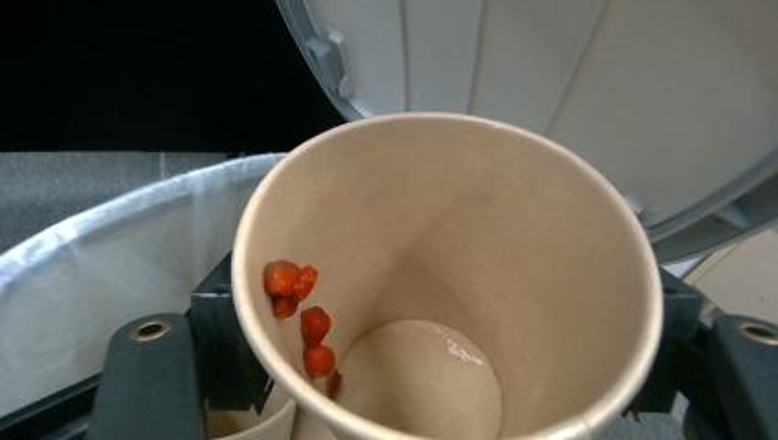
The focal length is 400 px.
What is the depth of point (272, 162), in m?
0.221
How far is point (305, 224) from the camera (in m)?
0.094
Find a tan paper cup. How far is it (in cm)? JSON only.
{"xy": [468, 235], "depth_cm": 12.4}
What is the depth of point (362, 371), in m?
0.143
